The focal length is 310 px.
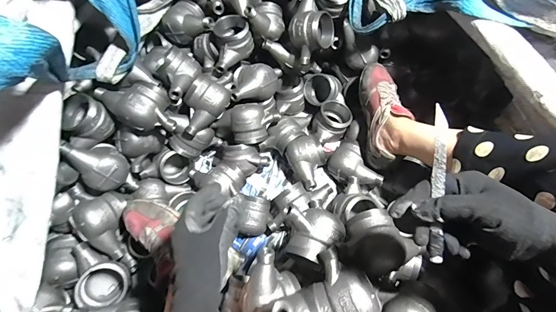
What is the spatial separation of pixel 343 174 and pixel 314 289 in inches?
11.83

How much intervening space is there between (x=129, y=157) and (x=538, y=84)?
0.764m

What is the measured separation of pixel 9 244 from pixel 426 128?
2.467ft

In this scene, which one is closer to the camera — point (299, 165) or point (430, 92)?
point (299, 165)

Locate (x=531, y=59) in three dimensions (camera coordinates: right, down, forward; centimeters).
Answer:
(40.0, -15.2, 46.3)

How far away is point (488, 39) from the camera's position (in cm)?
48.9

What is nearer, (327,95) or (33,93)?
(33,93)

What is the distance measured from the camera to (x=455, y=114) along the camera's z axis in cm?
77.7

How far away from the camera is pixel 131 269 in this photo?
2.224 feet

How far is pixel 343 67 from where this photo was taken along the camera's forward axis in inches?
30.29

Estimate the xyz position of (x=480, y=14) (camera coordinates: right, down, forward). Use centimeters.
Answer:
(34.1, -23.8, 49.5)

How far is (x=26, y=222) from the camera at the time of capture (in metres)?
0.539

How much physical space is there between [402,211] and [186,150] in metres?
0.533

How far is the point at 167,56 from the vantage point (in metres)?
0.694

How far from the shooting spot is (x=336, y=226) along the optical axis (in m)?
0.479

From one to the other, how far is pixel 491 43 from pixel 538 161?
0.224 m

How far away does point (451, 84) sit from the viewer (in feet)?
2.405

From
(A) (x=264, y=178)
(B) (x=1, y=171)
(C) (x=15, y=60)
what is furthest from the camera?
(A) (x=264, y=178)

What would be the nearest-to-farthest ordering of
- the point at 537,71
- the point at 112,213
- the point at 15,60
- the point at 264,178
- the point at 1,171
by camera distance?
1. the point at 15,60
2. the point at 537,71
3. the point at 1,171
4. the point at 112,213
5. the point at 264,178

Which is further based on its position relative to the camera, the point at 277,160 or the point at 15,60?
the point at 277,160

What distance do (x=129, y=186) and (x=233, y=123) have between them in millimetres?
260

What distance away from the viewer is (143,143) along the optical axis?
69.3cm

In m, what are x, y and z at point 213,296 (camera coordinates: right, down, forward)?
(-0.064, 0.143, 0.331)
